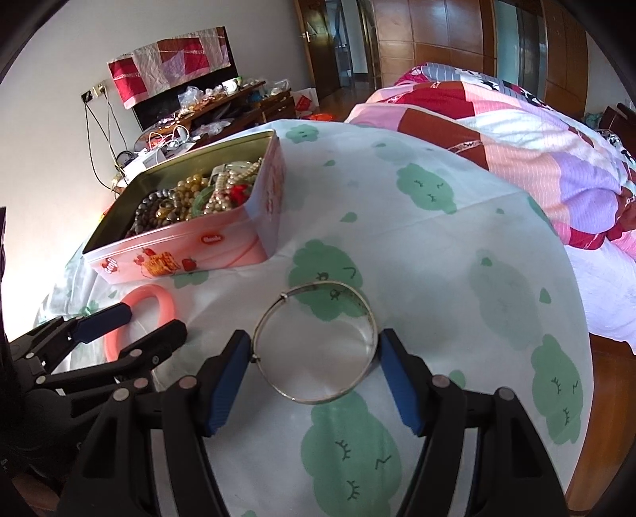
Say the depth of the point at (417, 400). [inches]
2.6

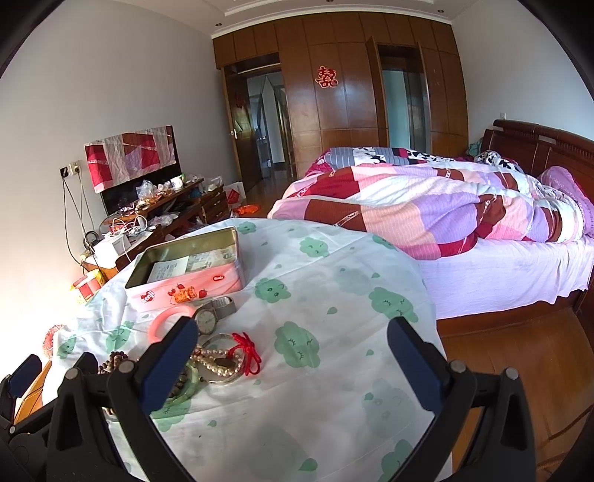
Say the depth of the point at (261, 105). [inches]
137.1

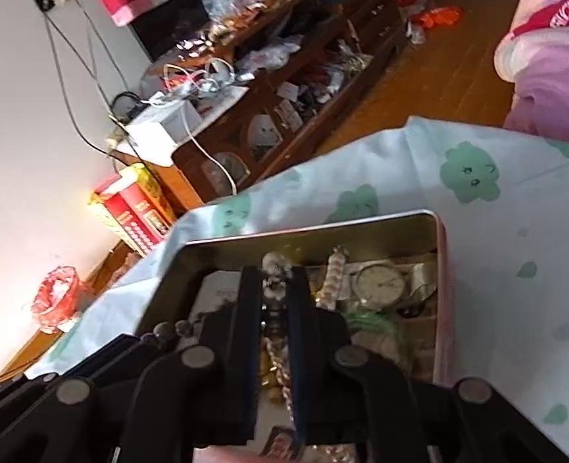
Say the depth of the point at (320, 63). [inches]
60.2

